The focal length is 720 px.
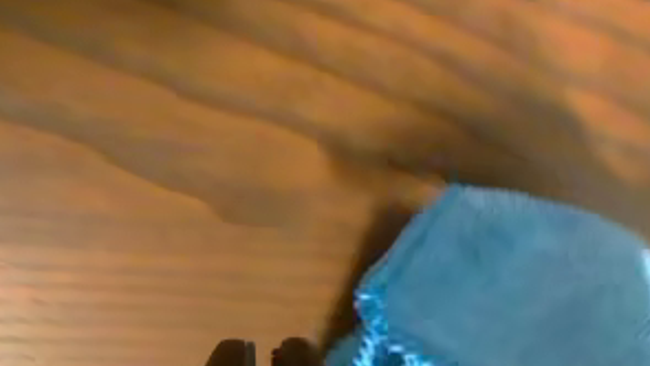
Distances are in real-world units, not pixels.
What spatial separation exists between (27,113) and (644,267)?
0.177 metres

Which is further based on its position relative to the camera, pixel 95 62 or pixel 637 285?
pixel 637 285

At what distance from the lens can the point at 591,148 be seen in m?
0.212

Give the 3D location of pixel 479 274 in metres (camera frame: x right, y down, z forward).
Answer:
(0.039, 0.023, 0.193)

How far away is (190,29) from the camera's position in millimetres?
135

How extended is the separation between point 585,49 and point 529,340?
0.078 meters

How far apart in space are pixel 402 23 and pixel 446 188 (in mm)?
48

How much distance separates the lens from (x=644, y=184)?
23.2cm

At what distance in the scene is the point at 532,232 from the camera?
7.93 inches

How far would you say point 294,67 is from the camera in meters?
0.151

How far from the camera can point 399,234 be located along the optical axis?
0.185m

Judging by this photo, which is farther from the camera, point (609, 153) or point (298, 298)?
point (609, 153)

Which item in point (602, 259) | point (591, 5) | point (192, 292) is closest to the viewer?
point (192, 292)

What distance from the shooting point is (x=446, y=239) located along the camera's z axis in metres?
0.188

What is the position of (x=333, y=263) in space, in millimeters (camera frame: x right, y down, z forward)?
(2, 19, 177)

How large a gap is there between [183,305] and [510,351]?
84 millimetres

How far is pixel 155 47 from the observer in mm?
133

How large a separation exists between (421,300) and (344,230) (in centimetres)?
2.7

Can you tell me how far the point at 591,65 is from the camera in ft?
0.655

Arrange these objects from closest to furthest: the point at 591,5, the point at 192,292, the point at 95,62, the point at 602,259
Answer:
1. the point at 95,62
2. the point at 192,292
3. the point at 591,5
4. the point at 602,259

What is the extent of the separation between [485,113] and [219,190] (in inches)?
2.90

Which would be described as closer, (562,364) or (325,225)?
(325,225)

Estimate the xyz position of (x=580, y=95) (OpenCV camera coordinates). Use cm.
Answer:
(6.9, -2.4, 20.2)
